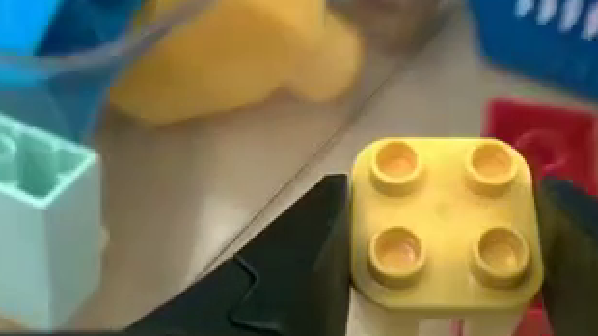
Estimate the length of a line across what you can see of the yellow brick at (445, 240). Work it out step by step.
True size ~ 3.2 cm
Endpoints: (445, 138), (445, 319)
Apparent size = 319 - 138 = 181 px
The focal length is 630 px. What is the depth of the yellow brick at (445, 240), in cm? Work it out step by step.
Distance = focal length * true size / apparent size = 630 * 3.2 / 181 = 11.1 cm
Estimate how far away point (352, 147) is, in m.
0.196
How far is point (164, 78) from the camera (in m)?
0.182
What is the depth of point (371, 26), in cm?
21.5
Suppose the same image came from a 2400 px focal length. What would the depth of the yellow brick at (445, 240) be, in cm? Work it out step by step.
Distance = focal length * true size / apparent size = 2400 * 3.2 / 181 = 42.4 cm
